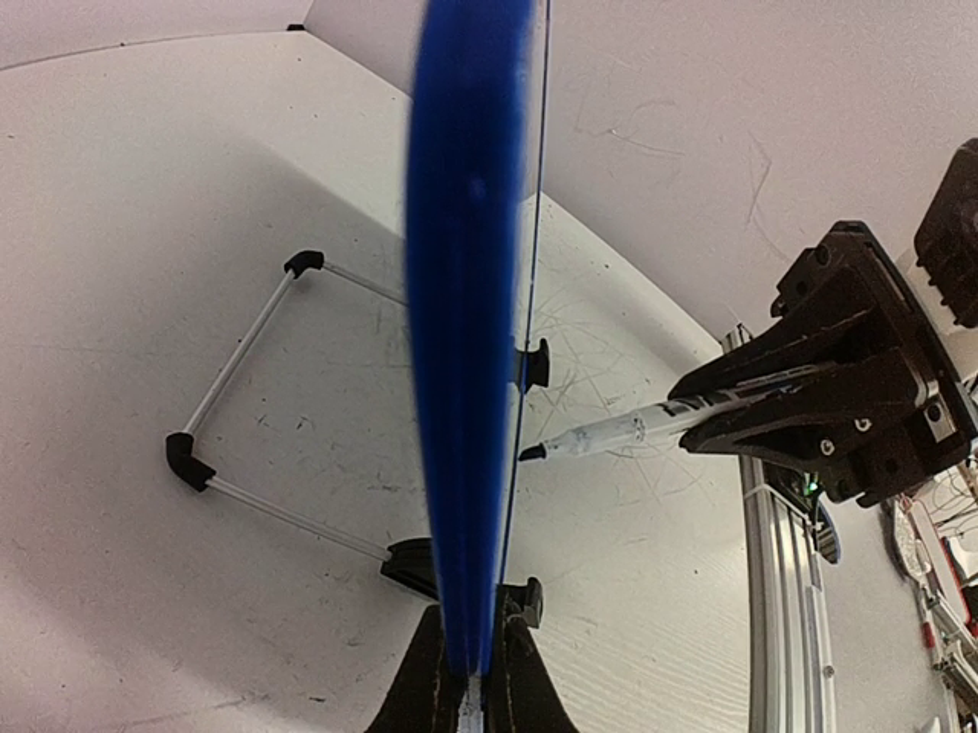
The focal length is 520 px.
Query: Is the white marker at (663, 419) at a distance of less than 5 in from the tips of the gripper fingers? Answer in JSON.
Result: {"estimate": true}
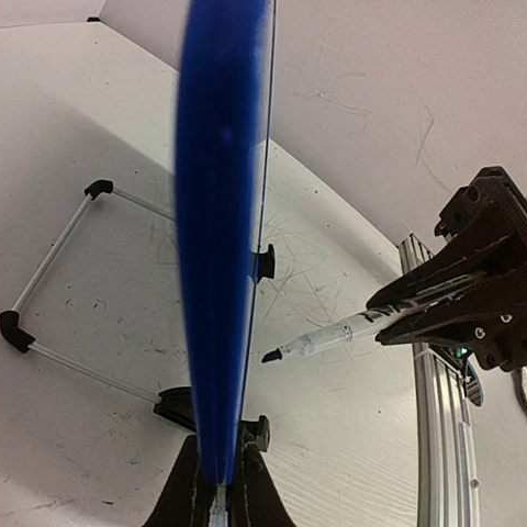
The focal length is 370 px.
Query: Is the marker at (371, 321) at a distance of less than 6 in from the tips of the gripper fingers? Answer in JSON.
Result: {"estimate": true}
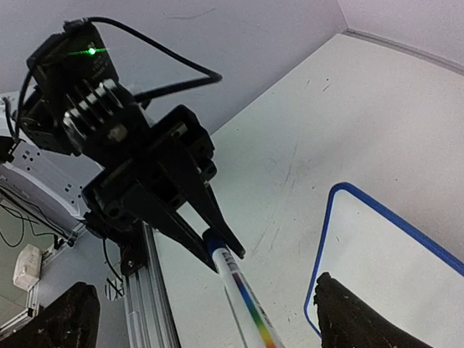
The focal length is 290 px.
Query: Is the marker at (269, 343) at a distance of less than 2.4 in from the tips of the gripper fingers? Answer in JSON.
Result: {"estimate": true}
